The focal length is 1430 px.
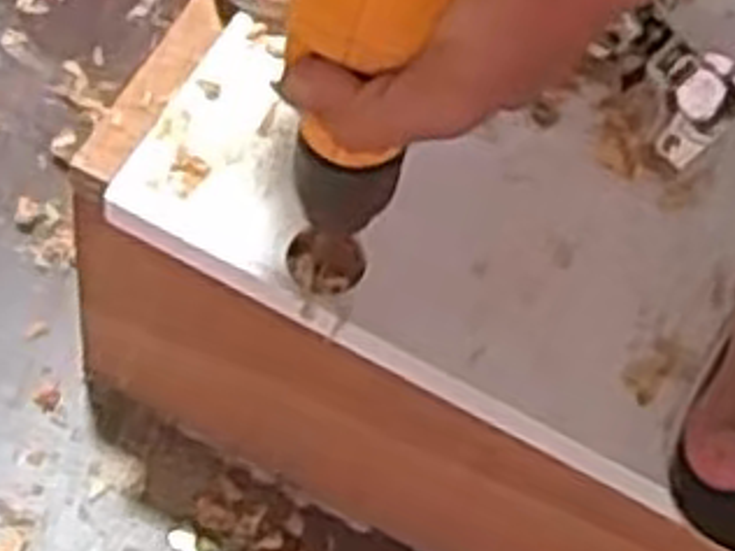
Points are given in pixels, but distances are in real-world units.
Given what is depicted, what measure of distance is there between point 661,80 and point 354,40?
25.5cm

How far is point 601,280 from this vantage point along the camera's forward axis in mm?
642

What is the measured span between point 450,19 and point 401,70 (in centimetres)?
2.2

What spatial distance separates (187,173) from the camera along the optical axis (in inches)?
25.13

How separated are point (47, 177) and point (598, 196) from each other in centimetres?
38.2

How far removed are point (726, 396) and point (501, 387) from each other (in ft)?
0.291

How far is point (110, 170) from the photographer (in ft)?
2.171

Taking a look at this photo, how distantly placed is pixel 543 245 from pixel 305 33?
0.204 metres

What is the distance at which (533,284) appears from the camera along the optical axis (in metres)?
0.638

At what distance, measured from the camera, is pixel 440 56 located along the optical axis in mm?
455

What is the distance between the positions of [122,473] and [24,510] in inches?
2.35

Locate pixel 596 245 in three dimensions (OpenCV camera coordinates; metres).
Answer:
(0.099, -0.012, 0.650)

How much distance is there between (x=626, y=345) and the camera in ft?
2.054

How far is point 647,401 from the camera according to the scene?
2.008 feet

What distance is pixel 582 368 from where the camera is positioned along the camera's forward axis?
619 millimetres

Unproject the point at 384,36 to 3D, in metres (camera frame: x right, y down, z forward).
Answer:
(0.005, -0.075, 0.462)

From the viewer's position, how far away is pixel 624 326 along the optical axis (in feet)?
2.073

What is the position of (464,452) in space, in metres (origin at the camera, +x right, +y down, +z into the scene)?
(0.045, 0.084, 0.686)
